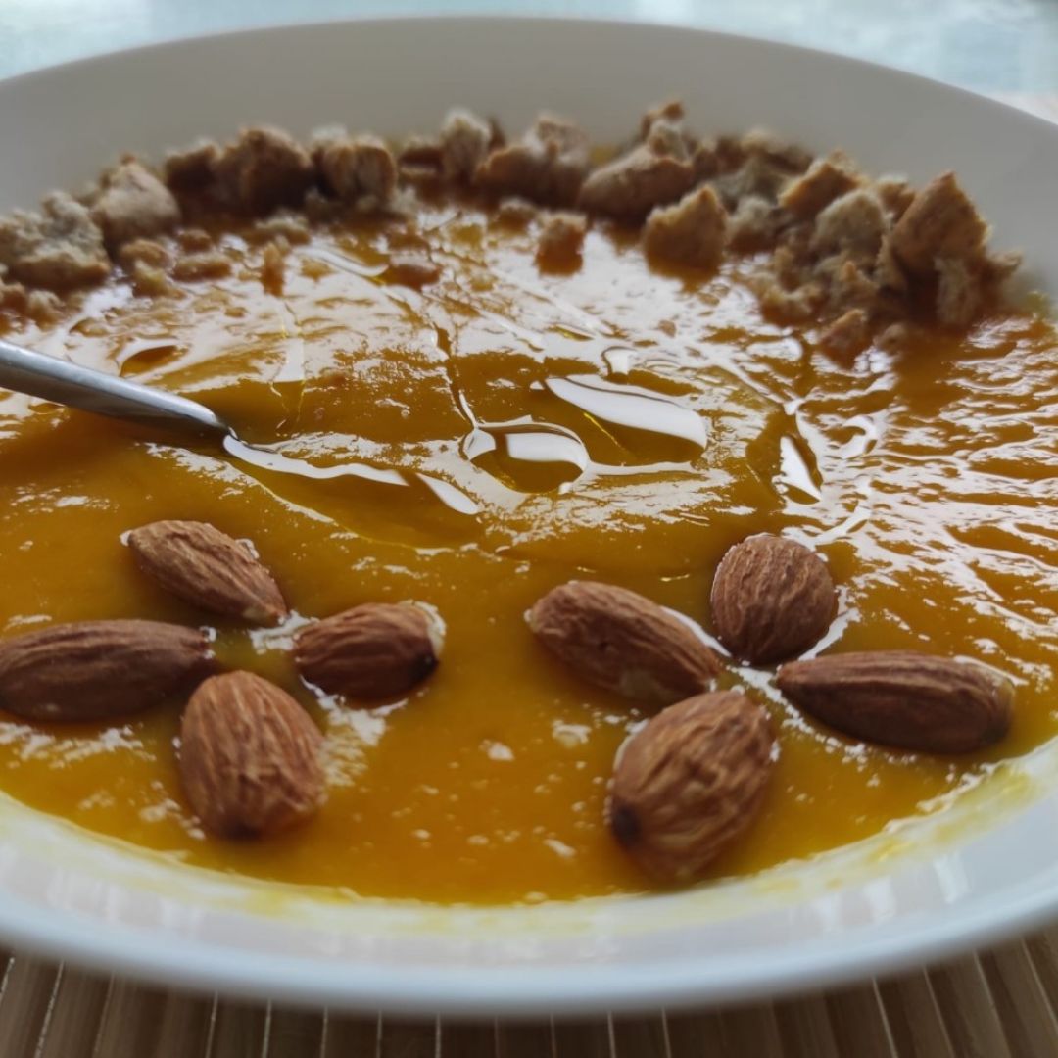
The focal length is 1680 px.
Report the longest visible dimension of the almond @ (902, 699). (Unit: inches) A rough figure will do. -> 1 inch
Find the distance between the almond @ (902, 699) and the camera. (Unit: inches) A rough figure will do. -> 6 inches
